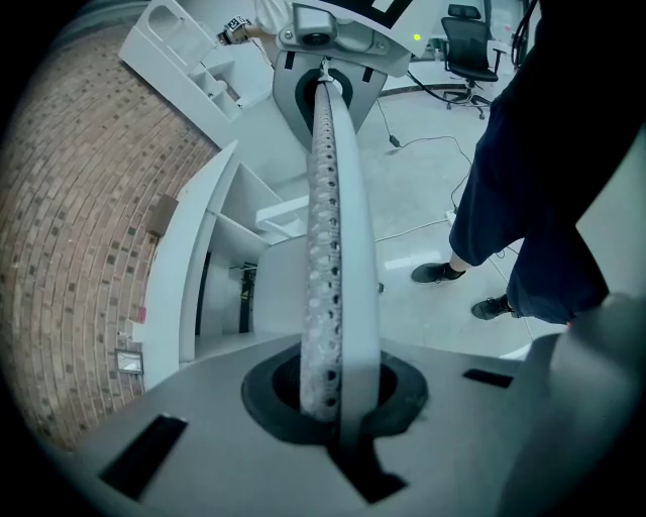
Give me the depth of the spot at pixel (205, 191). Answer in mm.
The estimated depth of the spot at pixel (205, 191) from the camera is 453 mm.
Give me the depth of the spot at pixel (215, 146). Answer in mm.
The estimated depth of the spot at pixel (215, 146) from the camera is 976 mm.
Give me the depth of the spot at pixel (252, 286). Answer in mm.
The estimated depth of the spot at pixel (252, 286) from the camera is 1121 mm.
Give me the depth of the spot at pixel (249, 172). Answer in mm.
The estimated depth of the spot at pixel (249, 172) from the camera is 649 mm.
